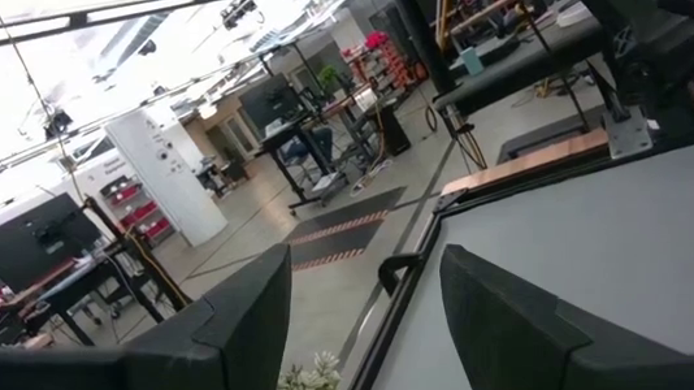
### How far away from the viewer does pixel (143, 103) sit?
around 184.0 inches

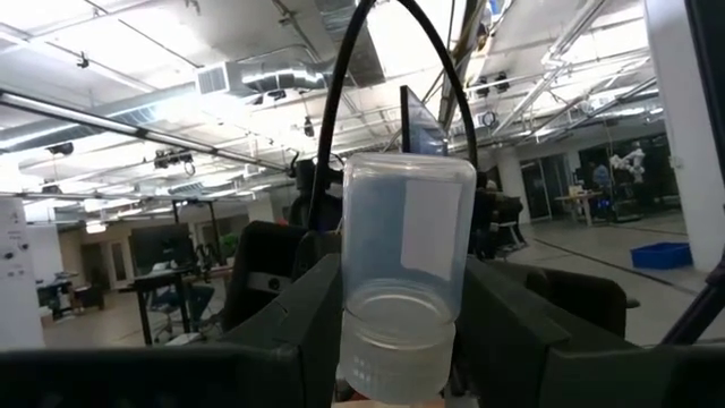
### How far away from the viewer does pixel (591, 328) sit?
around 2.5 inches

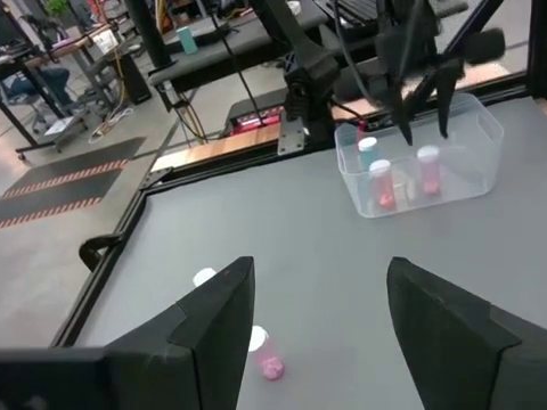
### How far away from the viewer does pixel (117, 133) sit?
around 149.9 inches

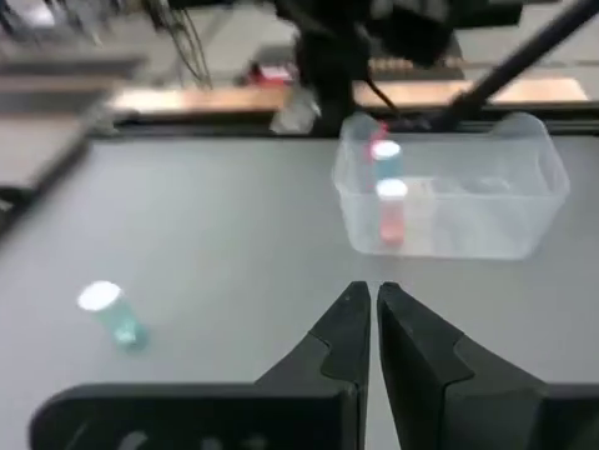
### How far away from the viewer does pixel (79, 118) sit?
around 104.1 inches

